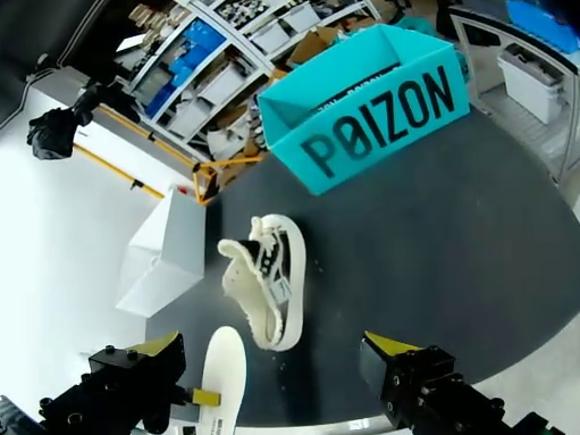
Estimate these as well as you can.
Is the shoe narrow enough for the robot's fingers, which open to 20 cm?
yep
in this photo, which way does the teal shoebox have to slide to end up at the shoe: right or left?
left
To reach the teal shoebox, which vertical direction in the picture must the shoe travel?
up
